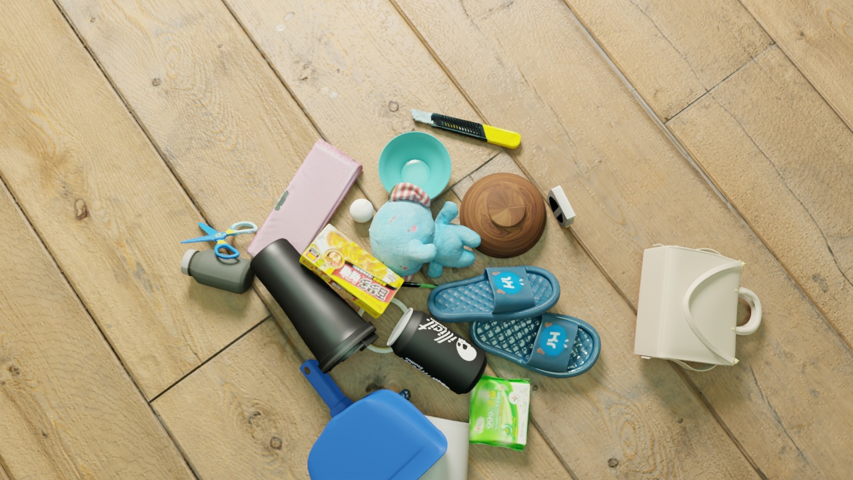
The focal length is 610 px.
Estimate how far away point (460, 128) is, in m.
1.044
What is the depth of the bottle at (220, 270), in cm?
101.1
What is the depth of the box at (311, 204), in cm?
103.6
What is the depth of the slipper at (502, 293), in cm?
98.2
